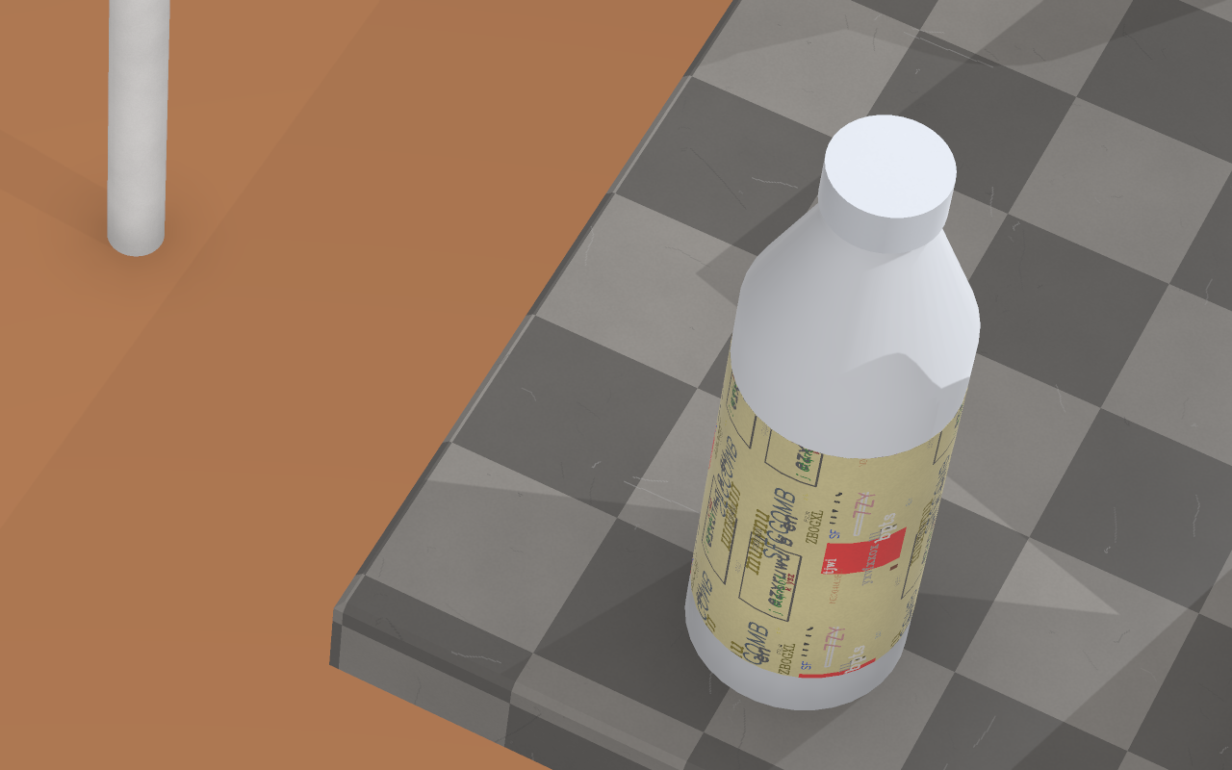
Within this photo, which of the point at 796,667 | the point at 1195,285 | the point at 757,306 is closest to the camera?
the point at 757,306

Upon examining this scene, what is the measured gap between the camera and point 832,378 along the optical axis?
1.14 metres

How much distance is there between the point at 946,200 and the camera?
1.11m

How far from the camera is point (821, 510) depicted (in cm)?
117.5

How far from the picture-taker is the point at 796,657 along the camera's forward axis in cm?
122.6

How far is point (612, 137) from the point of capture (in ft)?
8.14

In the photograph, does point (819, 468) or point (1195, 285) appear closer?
point (819, 468)

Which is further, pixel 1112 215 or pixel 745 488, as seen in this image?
pixel 1112 215

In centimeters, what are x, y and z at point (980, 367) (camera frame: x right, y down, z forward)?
(9.7, -0.5, 131.5)

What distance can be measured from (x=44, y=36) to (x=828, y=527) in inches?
53.83

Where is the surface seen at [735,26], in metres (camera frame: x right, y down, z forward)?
(0.033, -0.100, 1.379)

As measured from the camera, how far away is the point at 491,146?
2.47m

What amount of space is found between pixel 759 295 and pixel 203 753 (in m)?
1.13

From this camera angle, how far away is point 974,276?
1.33m

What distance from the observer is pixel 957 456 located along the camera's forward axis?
1.30m

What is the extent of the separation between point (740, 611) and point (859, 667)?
3.6cm

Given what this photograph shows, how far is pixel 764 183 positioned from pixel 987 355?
0.08 meters
